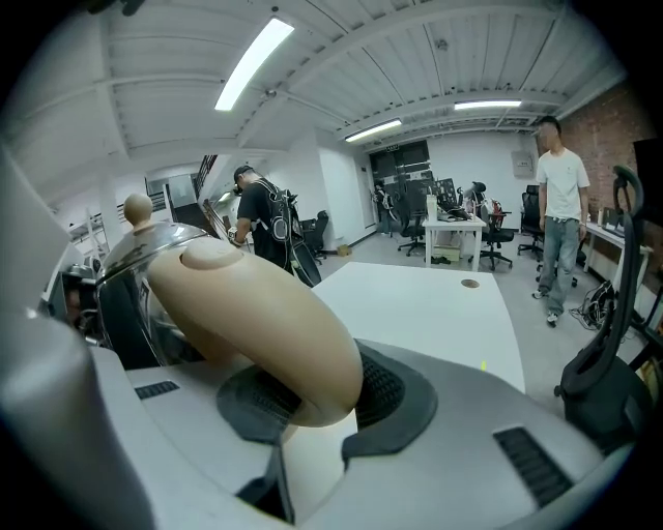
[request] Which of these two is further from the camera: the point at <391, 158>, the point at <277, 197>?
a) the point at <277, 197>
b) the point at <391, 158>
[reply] b
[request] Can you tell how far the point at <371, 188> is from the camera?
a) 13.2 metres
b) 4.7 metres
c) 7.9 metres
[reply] b
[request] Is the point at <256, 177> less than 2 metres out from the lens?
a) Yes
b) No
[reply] a
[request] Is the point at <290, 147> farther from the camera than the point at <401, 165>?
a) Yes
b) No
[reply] b
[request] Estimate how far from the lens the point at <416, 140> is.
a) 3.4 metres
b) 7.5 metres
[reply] a
